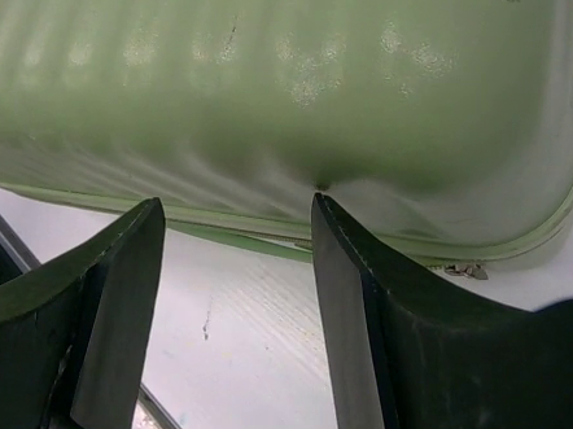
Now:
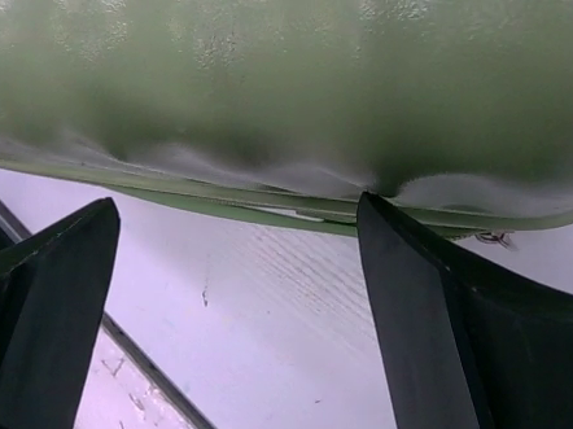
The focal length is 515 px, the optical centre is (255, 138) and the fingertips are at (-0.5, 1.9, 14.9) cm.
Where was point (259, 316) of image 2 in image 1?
[258, 352]
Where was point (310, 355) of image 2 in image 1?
[305, 392]
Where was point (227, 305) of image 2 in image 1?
[227, 339]
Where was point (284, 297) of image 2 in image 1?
[282, 334]
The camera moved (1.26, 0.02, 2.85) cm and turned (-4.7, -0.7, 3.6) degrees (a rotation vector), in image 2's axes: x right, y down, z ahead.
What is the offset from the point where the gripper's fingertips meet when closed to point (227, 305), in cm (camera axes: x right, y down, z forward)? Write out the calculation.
Match in image 1: (227, 339)
Lens distortion: small
With the camera's turn undone = (227, 339) rotated by (4.7, 0.7, -3.6) degrees = (245, 293)
Disparity in x = 245 - 227 = 18 px
Pixels from centre = 245 - 255 = -10 px
Depth = (focal length · move right - pixels from centre · move ahead) / disparity = (515 · 1.26 - (-10) · 2.85) / 18 = (648.9 - (-28.5)) / 18 = 677.4 / 18 = 37.6 cm
Right of the camera = (x - centre x) · depth / focal length = (227 - 255) · 37.6 / 515 = -2.0 cm
Down from the camera = (y - centre y) · depth / focal length = (305 - 138) · 37.6 / 515 = 12.2 cm
From the fingertips = (right, down, depth) - fingertips = (-2.0, 12.2, 37.6) - (-0.5, 1.9, 14.9) = (-1.5, 10.3, 22.7) cm
Would closing now pinch that exact spot? no
